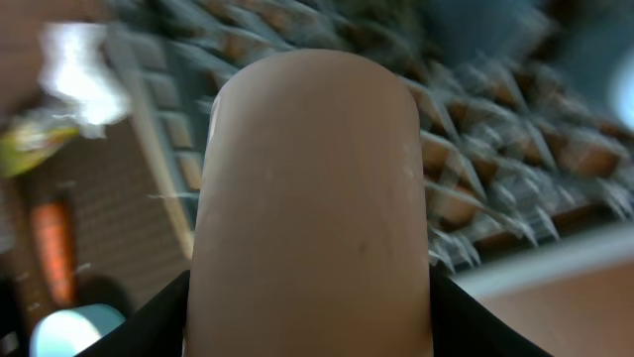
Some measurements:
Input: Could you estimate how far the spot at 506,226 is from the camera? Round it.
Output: Somewhere near 10 inches.
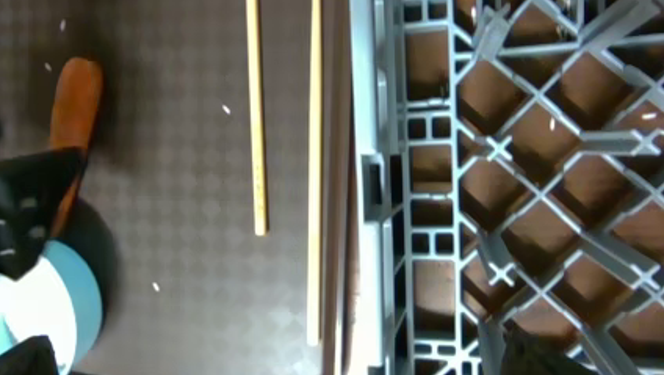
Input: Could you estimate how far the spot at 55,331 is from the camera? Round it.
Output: Somewhere near 15 inches.
